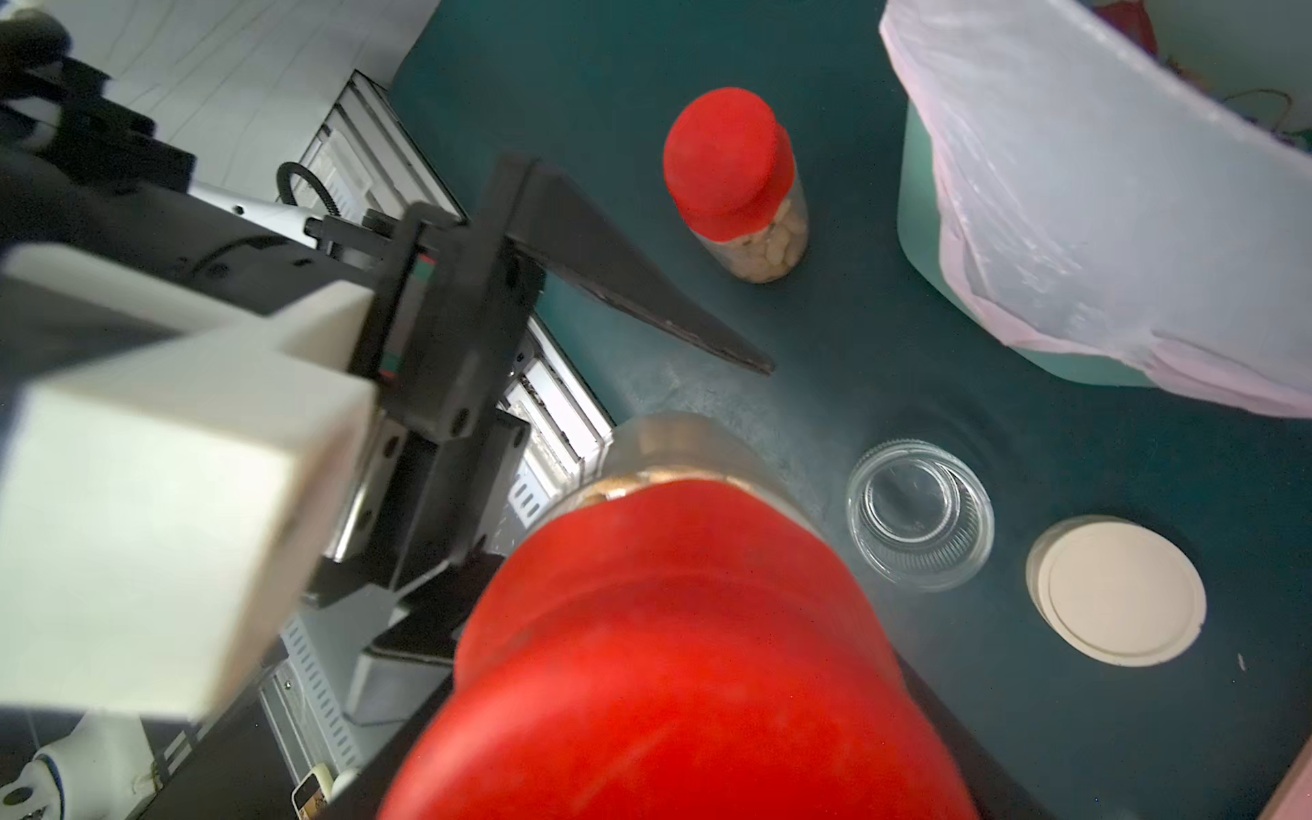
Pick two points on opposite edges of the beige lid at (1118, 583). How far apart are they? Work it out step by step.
Actual size ≈ 7.9 cm
Edge pixels: (1084, 653), (1146, 528)
Size in pixels = √((1146 - 1084)² + (653 - 528)²) = 140 px
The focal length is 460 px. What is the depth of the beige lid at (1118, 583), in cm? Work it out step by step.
Distance = focal length · actual size / size in pixels = 460 · 7.9 / 140 = 26.0 cm
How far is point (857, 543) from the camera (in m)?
0.34
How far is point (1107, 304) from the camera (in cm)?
12.6
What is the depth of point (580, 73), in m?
0.44
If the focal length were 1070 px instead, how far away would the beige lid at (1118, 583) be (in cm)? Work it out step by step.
Distance = focal length · actual size / size in pixels = 1070 · 7.9 / 140 = 60.4 cm
